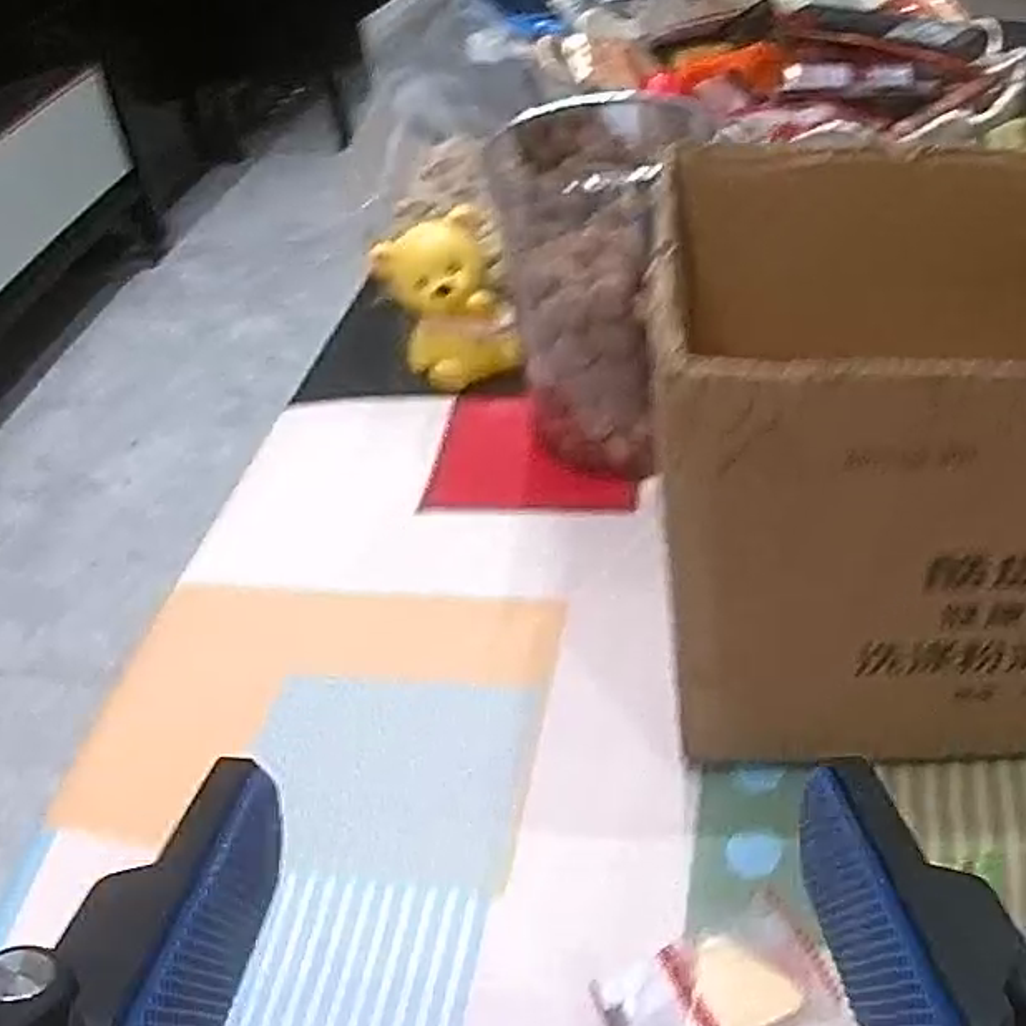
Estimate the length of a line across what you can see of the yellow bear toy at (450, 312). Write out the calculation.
Actual span ~ 8.5 cm
Edges: (417, 223), (477, 381)
Apparent span = sqrt((477 - 417)**2 + (381 - 223)**2) = 169 px
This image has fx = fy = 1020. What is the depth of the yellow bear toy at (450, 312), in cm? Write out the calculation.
Depth = focal length * actual span / apparent span = 1020 * 8.5 / 169 = 51.3 cm
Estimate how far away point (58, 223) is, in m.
1.436
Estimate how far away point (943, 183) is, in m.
0.323
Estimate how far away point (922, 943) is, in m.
0.082
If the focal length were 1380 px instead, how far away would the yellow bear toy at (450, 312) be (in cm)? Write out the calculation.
Depth = focal length * actual span / apparent span = 1380 * 8.5 / 169 = 69.4 cm
